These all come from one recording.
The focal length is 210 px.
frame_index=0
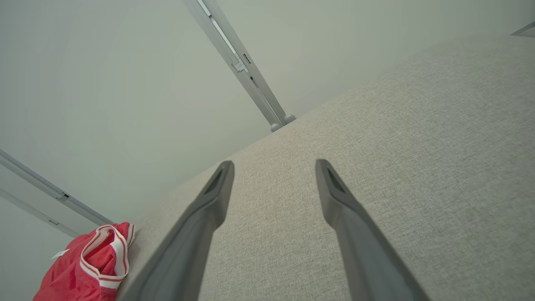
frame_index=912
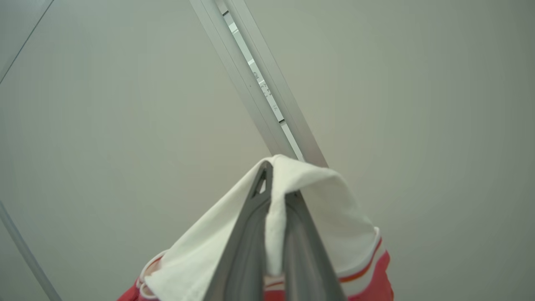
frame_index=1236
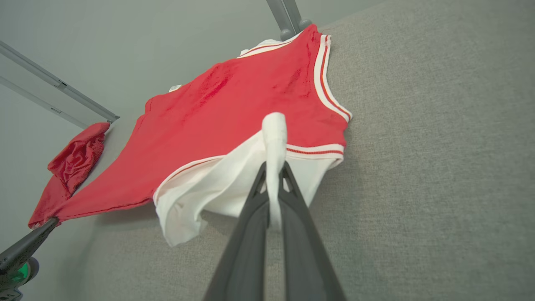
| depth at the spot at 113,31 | 65.7 centimeters |
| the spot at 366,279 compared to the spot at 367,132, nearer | The spot at 366,279 |
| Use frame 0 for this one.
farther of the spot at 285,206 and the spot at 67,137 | The spot at 67,137 |
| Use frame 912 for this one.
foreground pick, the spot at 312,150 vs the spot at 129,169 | The spot at 312,150 |
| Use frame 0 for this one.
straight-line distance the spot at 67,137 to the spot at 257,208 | 85.9 centimeters |
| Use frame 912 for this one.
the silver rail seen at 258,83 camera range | 33.5 centimeters |
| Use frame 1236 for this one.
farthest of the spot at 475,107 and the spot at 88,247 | The spot at 88,247 |
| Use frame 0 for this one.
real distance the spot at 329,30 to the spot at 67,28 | 76.5 centimeters |
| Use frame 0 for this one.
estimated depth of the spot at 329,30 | 61.1 centimeters |
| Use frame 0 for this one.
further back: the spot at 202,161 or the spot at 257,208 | The spot at 202,161 |
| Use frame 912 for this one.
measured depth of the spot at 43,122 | 45.1 centimeters |
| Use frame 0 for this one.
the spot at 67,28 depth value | 55.4 centimeters |
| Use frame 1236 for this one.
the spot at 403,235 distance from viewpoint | 14.1 centimeters |
